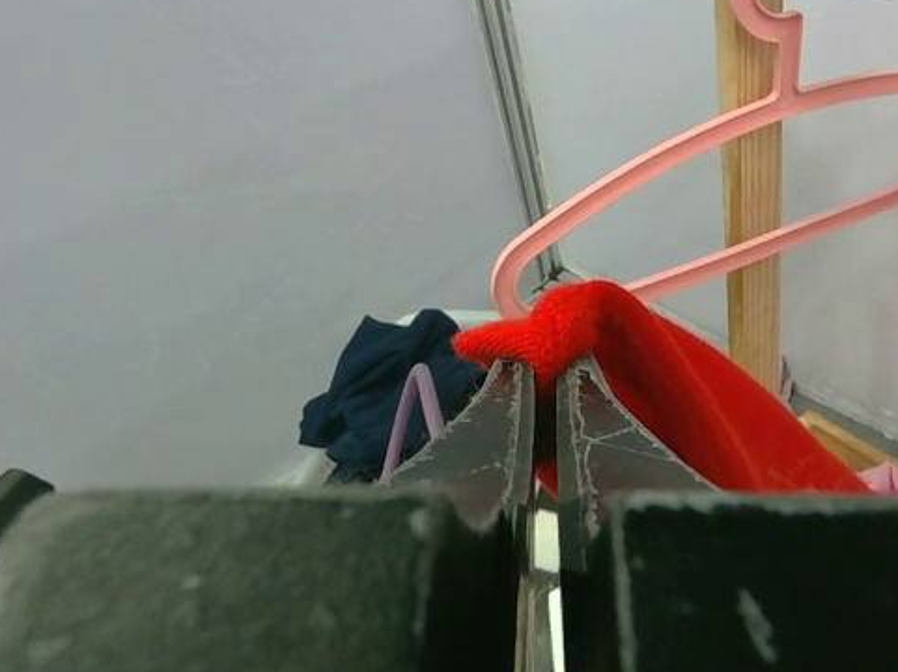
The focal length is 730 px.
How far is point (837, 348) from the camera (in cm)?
81.0
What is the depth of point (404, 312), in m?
1.04
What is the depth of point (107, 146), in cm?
71.5
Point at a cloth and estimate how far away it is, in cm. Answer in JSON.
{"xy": [697, 402], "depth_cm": 16.3}
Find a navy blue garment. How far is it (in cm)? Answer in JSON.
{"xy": [348, 420], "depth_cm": 68.9}
